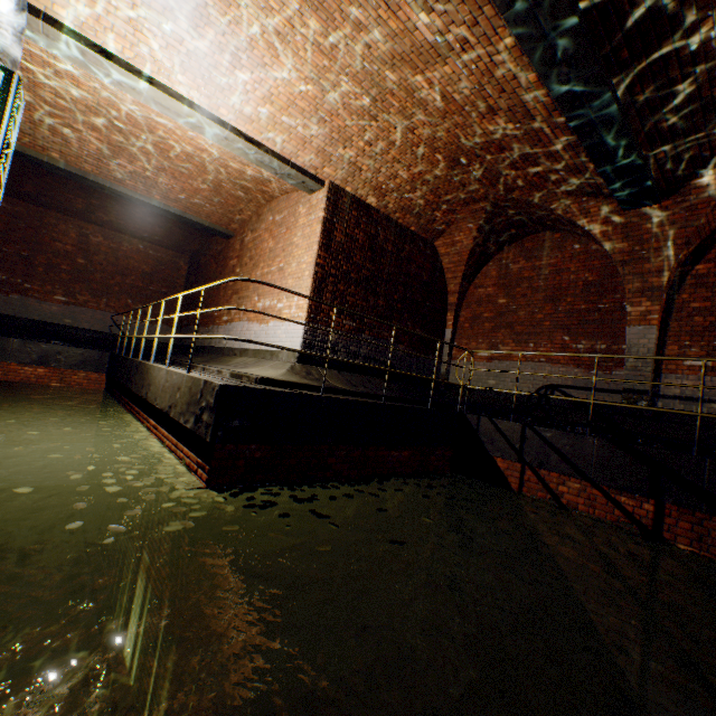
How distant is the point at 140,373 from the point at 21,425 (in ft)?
20.0

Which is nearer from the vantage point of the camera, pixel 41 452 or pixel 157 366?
pixel 157 366

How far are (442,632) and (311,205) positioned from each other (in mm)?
9207

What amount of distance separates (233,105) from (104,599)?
29.2ft

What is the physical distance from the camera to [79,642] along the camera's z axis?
18.9ft

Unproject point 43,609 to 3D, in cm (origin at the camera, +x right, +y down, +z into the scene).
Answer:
(-581, 464, 661)

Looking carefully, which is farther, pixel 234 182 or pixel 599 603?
pixel 234 182

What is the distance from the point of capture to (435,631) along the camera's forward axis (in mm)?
6938

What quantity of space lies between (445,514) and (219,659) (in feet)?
14.8

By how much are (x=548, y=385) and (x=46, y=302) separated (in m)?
15.9

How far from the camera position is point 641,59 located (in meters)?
4.20

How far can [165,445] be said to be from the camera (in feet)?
18.3

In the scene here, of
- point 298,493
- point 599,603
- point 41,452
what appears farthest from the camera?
point 41,452

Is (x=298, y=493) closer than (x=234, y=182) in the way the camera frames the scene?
Yes

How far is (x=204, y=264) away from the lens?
1353 centimetres

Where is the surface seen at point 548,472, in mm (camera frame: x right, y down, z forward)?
(3211, 1931, 6027)

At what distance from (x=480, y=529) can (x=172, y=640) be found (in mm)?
5152

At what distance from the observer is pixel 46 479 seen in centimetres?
1083

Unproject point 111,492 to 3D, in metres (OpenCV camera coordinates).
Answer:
(-5.59, 3.06, 8.12)

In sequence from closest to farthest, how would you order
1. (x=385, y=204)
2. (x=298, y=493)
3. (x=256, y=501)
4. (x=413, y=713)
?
(x=256, y=501)
(x=298, y=493)
(x=413, y=713)
(x=385, y=204)

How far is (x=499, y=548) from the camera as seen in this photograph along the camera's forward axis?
6.42 m

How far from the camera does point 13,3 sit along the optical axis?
4.23 m

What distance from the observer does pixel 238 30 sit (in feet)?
16.1
